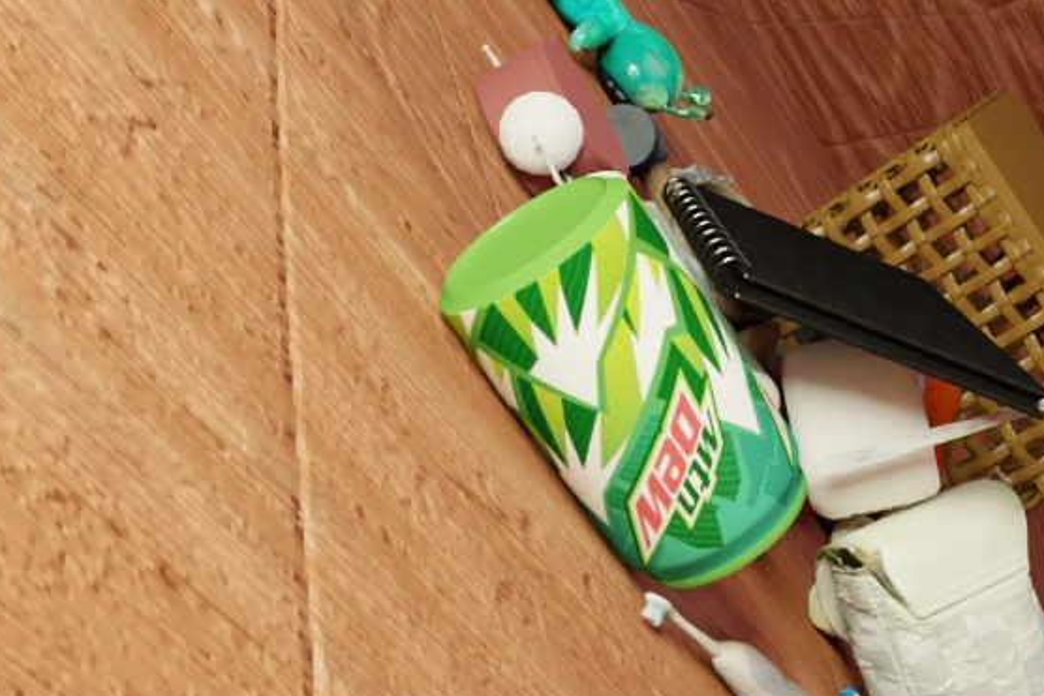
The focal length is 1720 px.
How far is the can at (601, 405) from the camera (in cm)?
64.9
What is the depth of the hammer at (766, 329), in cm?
129.4
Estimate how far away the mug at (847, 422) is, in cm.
91.9
